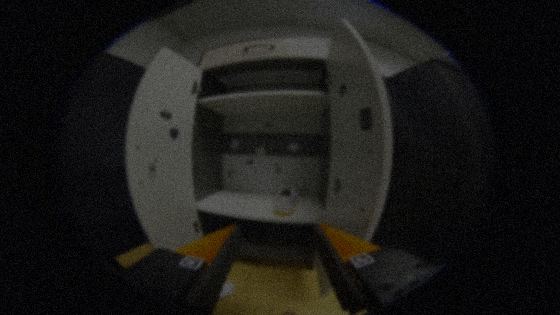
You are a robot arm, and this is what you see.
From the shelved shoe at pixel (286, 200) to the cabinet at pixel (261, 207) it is 12.1 centimeters.
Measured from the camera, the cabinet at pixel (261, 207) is 52.8 centimeters away.
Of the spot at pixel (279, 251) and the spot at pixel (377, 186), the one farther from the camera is the spot at pixel (279, 251).
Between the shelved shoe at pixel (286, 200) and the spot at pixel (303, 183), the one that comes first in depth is the shelved shoe at pixel (286, 200).
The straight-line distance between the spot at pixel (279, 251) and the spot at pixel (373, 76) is 64.4 centimeters.
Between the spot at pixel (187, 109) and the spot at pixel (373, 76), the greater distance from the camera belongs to the spot at pixel (187, 109).
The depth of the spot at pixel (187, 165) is 43.0 centimeters.
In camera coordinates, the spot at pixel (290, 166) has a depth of 71.0 centimeters.
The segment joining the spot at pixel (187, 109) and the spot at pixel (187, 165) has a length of 21.9 centimeters.
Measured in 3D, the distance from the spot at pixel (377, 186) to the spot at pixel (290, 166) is 55.5 centimeters.
